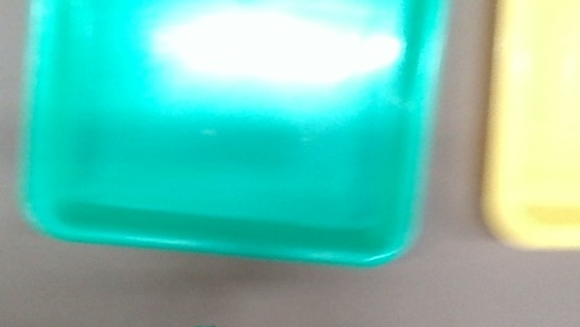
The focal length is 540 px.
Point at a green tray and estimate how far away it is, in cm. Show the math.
Position in the image: (239, 3)
Edge pixels: (31, 25), (440, 49)
Apparent span = √((440 - 31)² + (49 - 25)²) = 410 px
Actual span ≈ 25.3 cm
Depth = focal length · actual span / apparent span = 540 · 25.3 / 410 = 33.3 cm
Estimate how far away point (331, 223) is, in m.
0.382
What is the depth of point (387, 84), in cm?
37.0
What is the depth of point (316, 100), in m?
0.369
